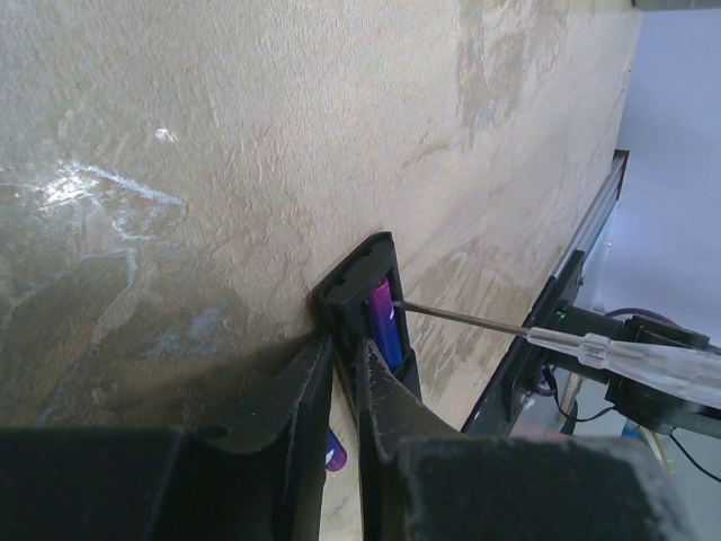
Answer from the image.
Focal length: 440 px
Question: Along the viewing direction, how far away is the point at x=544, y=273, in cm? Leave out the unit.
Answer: 41.1

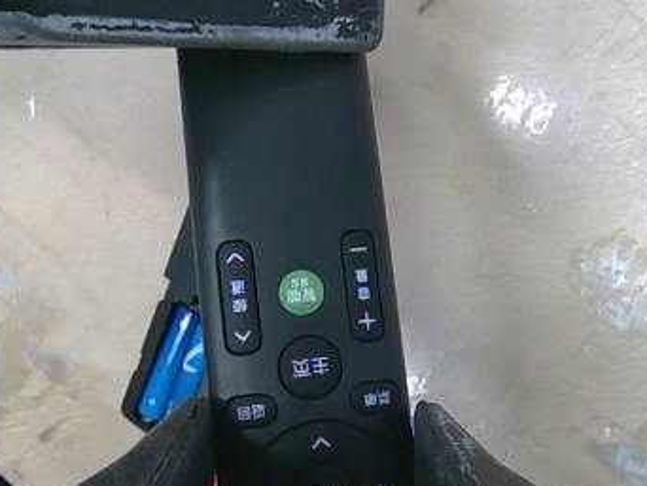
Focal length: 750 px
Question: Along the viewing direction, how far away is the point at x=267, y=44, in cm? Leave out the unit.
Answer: 13.9

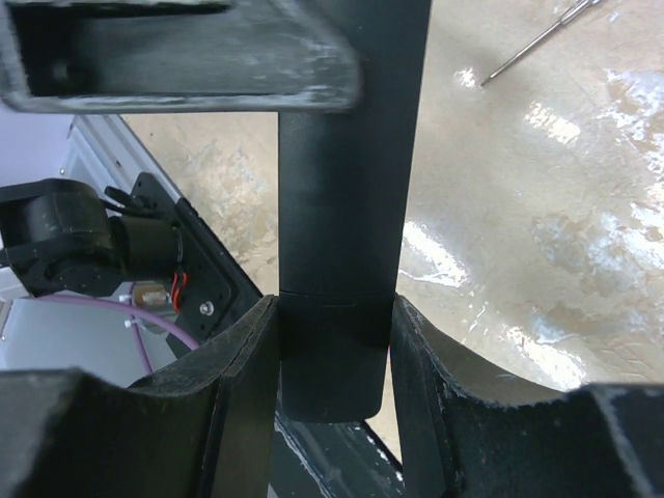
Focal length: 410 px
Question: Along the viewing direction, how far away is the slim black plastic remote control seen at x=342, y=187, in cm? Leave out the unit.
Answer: 11.4

